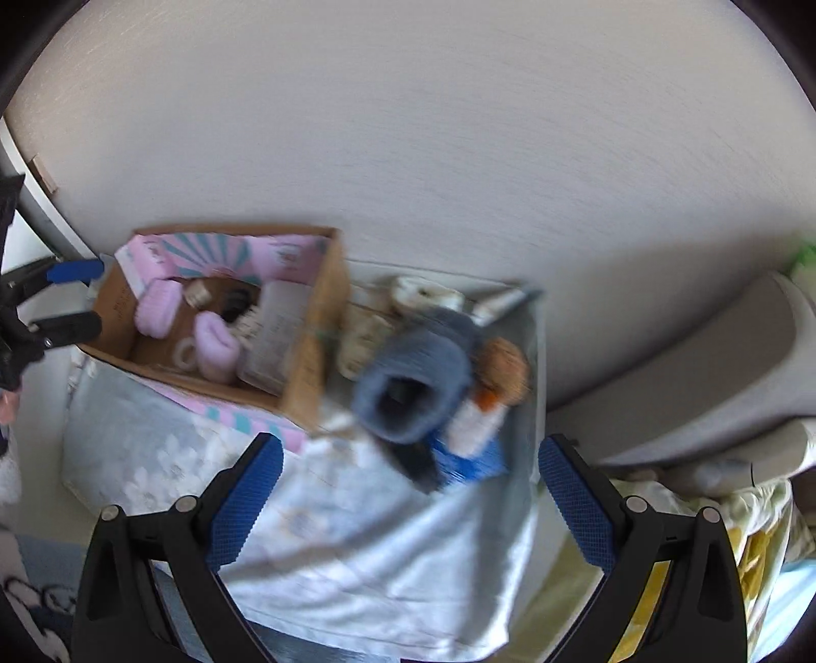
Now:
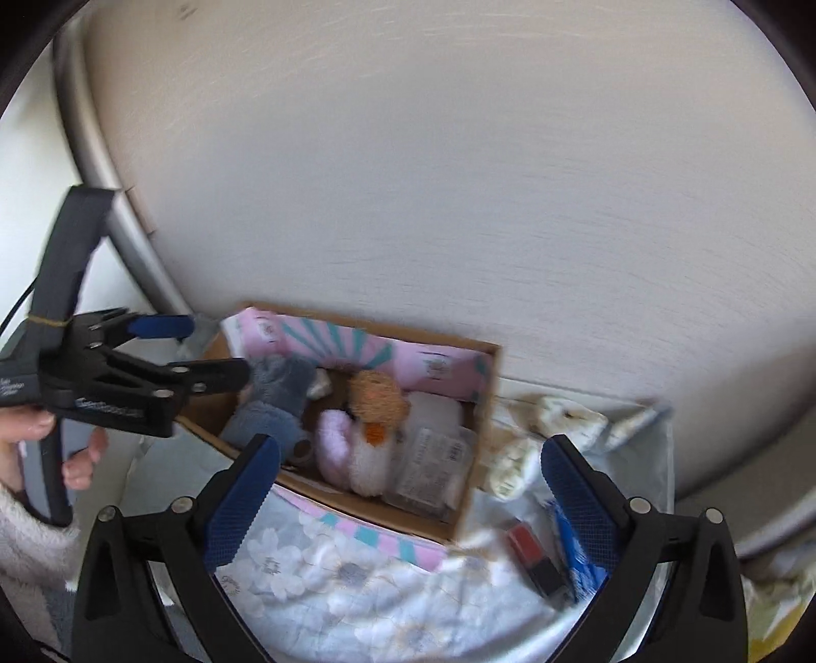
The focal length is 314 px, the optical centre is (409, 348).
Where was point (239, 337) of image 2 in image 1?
[132, 265]
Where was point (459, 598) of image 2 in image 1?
[330, 481]
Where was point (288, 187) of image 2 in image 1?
[148, 123]
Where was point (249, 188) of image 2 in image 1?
[120, 131]
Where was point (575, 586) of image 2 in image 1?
[437, 468]
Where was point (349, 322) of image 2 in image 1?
[212, 228]
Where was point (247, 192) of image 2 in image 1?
[119, 134]
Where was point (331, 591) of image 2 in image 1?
hidden
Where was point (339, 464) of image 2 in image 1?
[214, 360]
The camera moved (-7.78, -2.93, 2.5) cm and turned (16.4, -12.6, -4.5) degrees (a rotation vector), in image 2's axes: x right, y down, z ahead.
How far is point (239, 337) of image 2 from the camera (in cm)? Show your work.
Same point in image 1: (132, 265)
Lens distortion: too large to triangulate
Depth by eye: about 35.7 cm
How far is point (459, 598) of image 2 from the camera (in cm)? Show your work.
Same point in image 1: (330, 481)
Lens distortion: too large to triangulate
Depth by eye: about 21.6 cm
